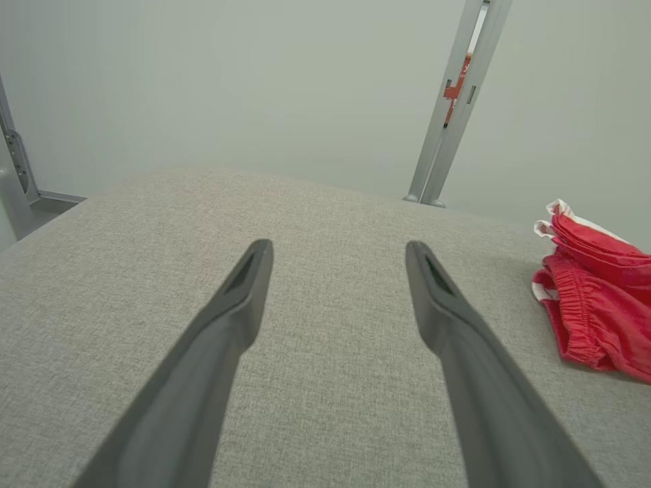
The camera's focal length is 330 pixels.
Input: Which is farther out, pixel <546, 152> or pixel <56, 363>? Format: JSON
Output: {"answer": "pixel <546, 152>"}
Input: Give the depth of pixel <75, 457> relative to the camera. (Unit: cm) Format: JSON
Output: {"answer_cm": 17.0}
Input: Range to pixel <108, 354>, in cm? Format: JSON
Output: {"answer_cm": 21.5}
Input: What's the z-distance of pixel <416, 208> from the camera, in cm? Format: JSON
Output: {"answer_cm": 44.9}
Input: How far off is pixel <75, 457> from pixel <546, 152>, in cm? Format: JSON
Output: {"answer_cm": 88.0}
